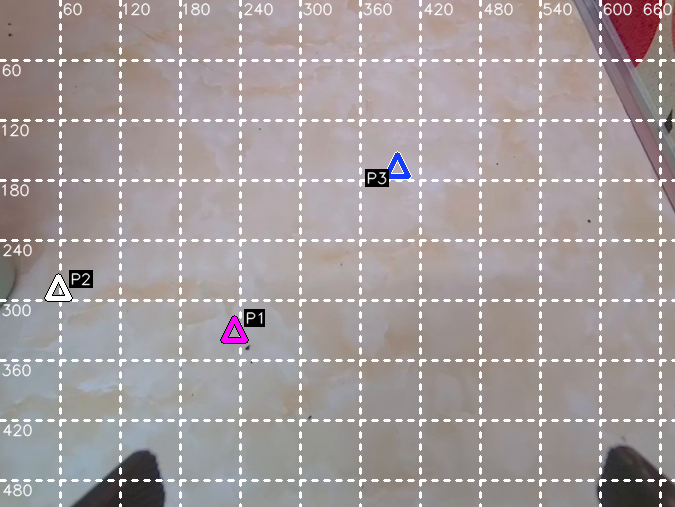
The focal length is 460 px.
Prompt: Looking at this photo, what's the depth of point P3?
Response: 28.8 centimeters

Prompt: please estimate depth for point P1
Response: 24.1 centimeters

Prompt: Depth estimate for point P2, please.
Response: 25.4 centimeters

